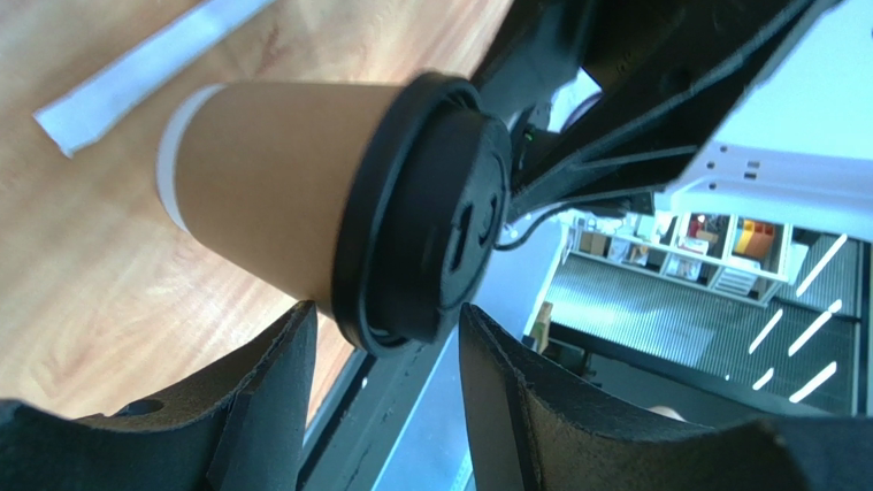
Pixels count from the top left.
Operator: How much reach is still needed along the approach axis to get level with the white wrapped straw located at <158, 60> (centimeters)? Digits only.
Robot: 6.8
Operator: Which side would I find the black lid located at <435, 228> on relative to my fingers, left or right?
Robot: right
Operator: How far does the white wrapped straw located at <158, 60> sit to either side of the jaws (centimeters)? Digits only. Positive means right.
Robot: -7.5
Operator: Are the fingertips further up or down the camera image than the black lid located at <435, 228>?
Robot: down
